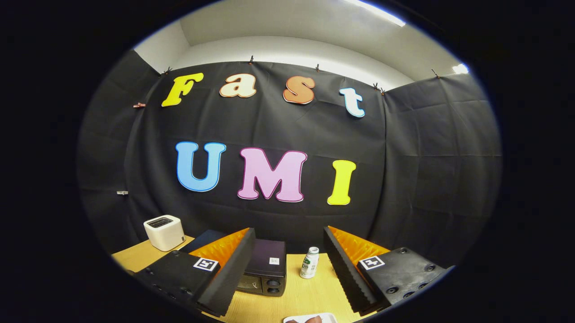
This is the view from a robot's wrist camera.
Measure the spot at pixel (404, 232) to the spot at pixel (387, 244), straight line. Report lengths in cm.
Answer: about 16.8 centimeters
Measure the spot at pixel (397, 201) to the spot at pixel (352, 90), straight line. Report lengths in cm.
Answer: about 99.4 centimeters
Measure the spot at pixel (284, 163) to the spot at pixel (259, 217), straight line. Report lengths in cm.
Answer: about 36.2 centimeters
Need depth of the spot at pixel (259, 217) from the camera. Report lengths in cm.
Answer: about 74.4 centimeters
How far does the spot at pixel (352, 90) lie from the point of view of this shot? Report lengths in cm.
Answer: about 93.1 centimeters
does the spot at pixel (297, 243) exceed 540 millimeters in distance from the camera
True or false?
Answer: true
